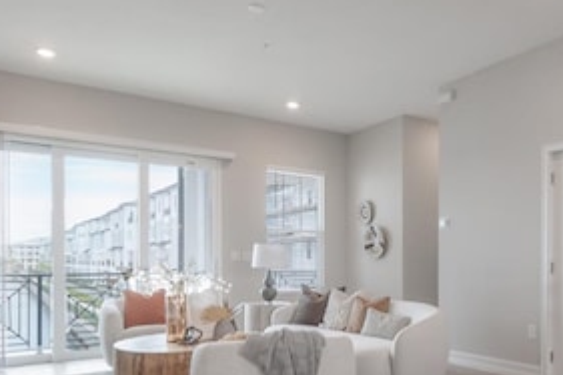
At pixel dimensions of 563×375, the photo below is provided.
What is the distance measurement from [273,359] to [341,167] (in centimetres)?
547

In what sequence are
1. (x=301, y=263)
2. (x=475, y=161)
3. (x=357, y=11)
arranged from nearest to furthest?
(x=357, y=11)
(x=475, y=161)
(x=301, y=263)

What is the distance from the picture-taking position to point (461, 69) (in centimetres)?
516

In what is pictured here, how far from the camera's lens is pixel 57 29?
4979 mm

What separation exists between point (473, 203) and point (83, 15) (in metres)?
3.69

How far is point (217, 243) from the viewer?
6744 millimetres

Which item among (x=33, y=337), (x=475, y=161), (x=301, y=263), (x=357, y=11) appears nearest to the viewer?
(x=357, y=11)

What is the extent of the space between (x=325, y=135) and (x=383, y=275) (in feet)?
7.25

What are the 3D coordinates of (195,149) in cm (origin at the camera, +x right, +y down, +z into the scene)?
(-94, -40, 678)

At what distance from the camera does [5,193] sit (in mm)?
5996

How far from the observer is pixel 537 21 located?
4.03 metres

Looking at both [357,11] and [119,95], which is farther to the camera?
[119,95]

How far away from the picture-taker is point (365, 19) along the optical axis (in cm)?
428

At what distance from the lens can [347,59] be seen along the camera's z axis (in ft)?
16.7

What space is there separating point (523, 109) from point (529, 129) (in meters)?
0.21

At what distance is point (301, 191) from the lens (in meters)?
7.60

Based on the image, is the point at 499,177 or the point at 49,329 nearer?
the point at 499,177

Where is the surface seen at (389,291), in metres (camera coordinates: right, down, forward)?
(1.44, 1.37, 6.59)

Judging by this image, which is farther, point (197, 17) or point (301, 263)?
point (301, 263)

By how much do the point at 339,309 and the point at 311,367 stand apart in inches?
88.0

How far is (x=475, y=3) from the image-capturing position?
3.86m

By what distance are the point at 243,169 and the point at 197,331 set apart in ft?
10.7

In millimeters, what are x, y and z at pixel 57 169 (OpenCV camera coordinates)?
(-2281, -116, 6300)
